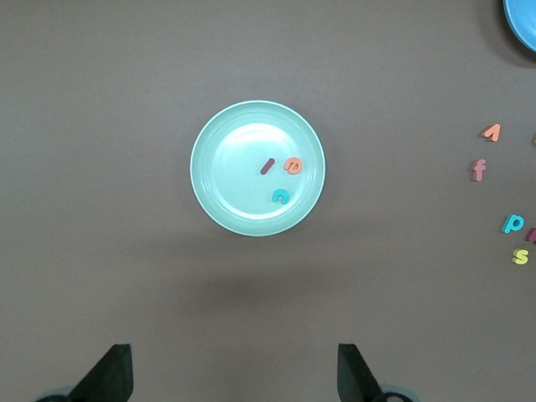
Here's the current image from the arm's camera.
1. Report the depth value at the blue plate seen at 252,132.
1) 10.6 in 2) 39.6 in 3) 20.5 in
3) 20.5 in
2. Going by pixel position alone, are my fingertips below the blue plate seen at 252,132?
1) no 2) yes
2) yes
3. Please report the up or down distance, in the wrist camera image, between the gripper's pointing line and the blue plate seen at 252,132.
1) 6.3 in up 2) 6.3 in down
1) 6.3 in up
